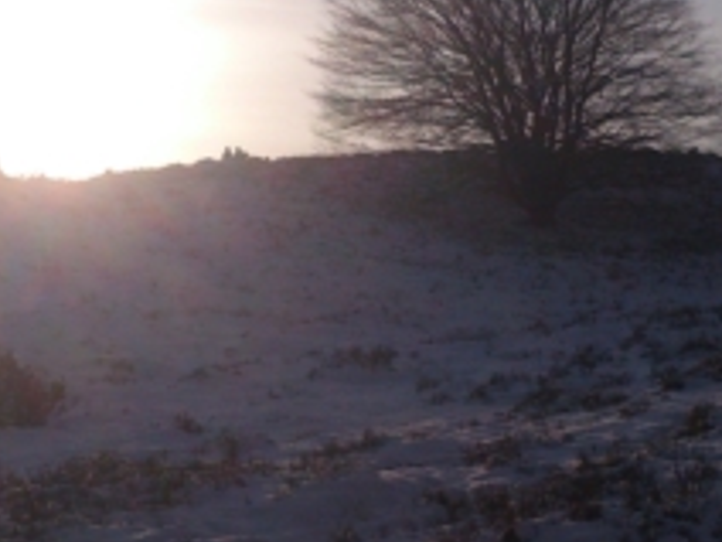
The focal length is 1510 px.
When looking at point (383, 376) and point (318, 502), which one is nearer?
point (318, 502)

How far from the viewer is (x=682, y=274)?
29.9 meters

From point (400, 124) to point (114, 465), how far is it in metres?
22.8

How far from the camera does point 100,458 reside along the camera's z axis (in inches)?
567

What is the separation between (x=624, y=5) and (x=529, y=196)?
16.7ft

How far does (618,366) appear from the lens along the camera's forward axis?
59.7ft

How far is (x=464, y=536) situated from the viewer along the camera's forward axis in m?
10.4

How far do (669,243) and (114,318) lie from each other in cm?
1521

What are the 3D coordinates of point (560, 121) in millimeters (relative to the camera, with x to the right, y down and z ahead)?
(4746, -3562, 35690)

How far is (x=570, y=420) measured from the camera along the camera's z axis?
1467 cm

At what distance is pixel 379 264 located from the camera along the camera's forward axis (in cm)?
2979

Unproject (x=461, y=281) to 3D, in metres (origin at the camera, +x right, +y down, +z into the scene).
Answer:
(1.96, 0.20, 29.27)

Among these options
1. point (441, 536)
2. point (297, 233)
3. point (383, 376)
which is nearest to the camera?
point (441, 536)

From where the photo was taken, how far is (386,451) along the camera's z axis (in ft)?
45.9

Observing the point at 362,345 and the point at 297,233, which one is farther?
the point at 297,233

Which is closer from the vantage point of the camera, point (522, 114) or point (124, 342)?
point (124, 342)

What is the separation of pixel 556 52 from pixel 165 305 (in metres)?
14.6

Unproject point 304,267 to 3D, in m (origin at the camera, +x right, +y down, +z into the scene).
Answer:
(-1.03, -0.07, 28.50)

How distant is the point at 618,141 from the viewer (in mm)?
35643

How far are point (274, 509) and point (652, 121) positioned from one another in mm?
25219

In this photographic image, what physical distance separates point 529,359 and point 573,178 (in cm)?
1650

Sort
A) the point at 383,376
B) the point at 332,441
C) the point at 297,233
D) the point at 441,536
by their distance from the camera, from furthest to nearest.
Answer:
the point at 297,233
the point at 383,376
the point at 332,441
the point at 441,536

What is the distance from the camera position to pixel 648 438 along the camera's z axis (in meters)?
12.9
